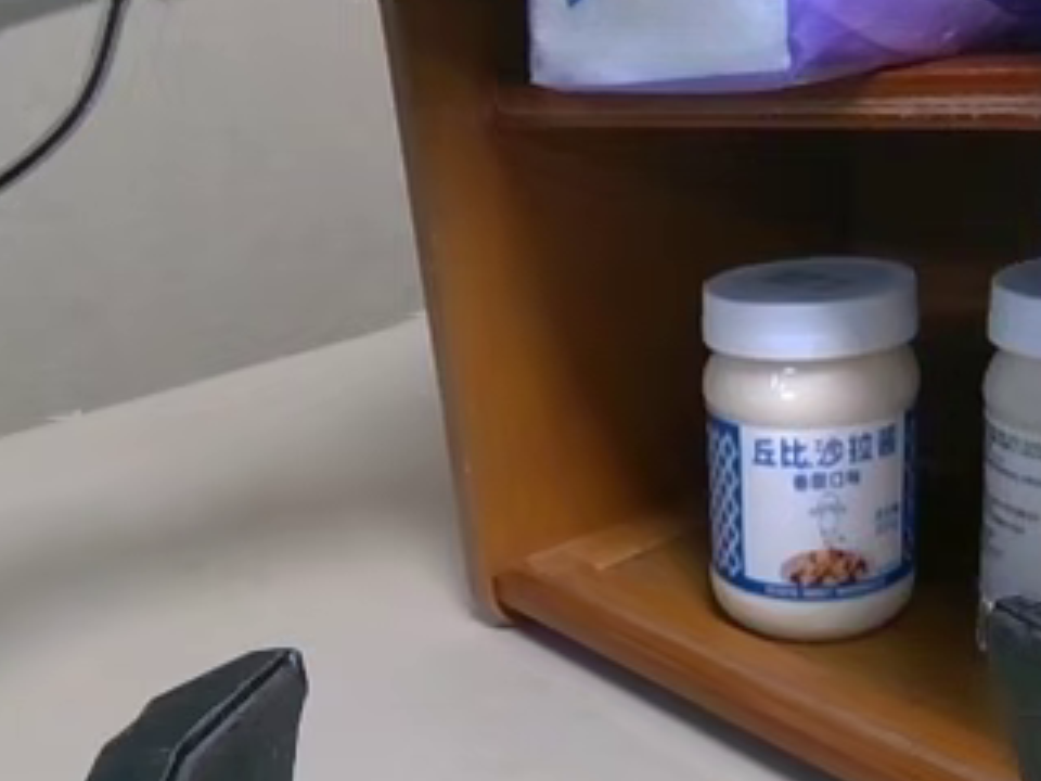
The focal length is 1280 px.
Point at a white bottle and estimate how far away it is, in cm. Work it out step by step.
Location: (811, 372)
Opposite edges: (811, 261), (811, 639)
Apparent span = 639 - 261 = 378 px
True span ≈ 9.8 cm
Depth = focal length · true span / apparent span = 1280 · 9.8 / 378 = 33.2 cm
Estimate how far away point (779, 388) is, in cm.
31.7
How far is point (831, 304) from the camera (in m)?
0.306
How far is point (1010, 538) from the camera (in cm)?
31.6
